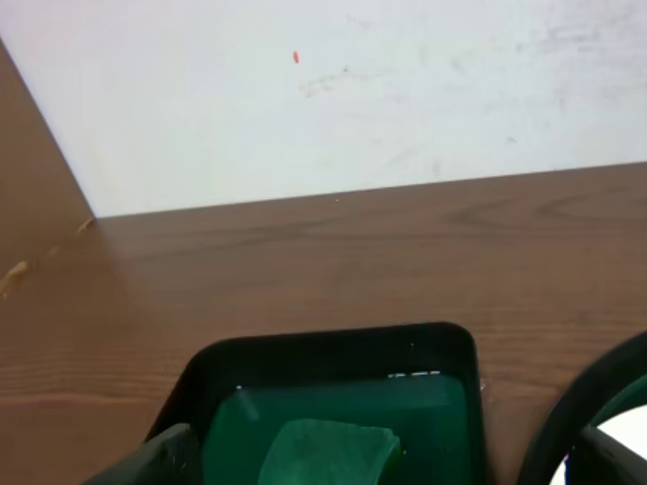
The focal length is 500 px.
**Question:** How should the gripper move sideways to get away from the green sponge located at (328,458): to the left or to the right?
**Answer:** Right

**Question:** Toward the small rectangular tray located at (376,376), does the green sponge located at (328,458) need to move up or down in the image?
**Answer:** Up

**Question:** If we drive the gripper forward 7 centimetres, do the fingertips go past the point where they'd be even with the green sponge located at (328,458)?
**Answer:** No

